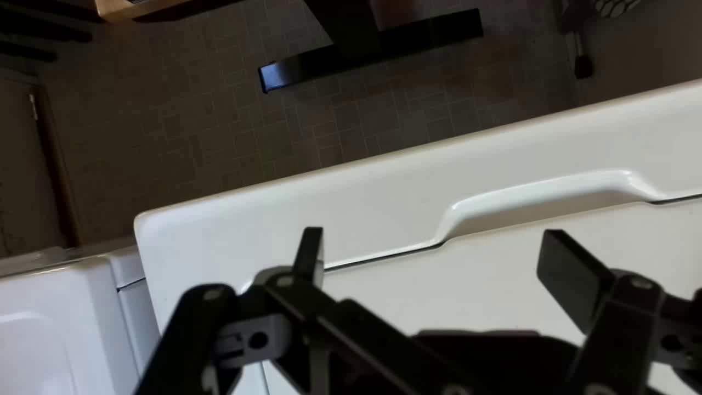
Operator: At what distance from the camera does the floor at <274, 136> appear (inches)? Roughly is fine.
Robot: about 61 in
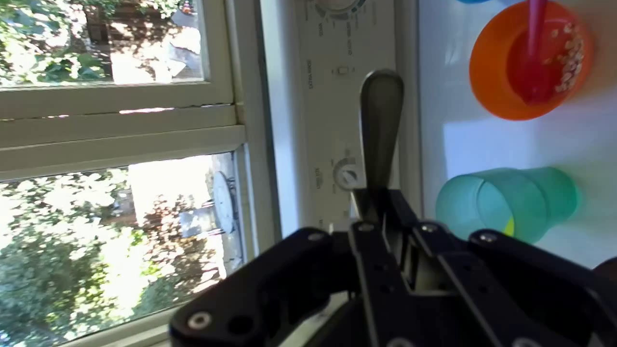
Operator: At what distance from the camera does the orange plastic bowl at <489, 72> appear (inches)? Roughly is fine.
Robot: about 17 in
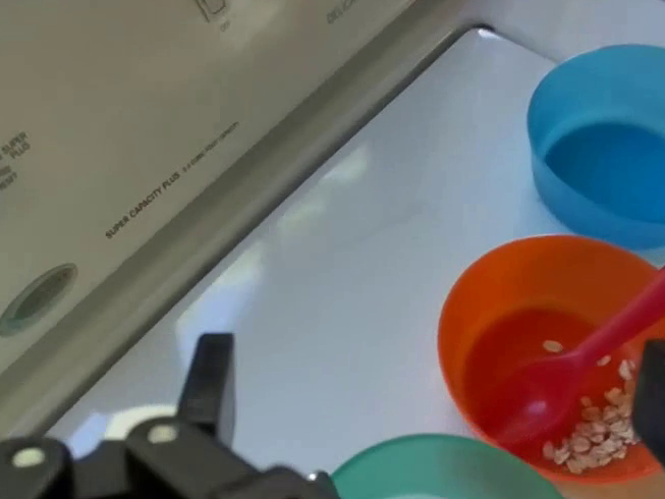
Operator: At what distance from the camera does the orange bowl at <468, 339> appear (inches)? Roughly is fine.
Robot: about 15 in
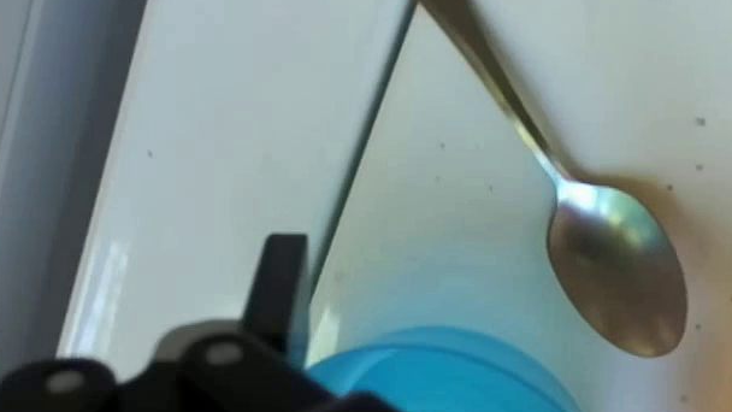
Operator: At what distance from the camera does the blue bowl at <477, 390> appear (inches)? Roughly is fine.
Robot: about 10 in
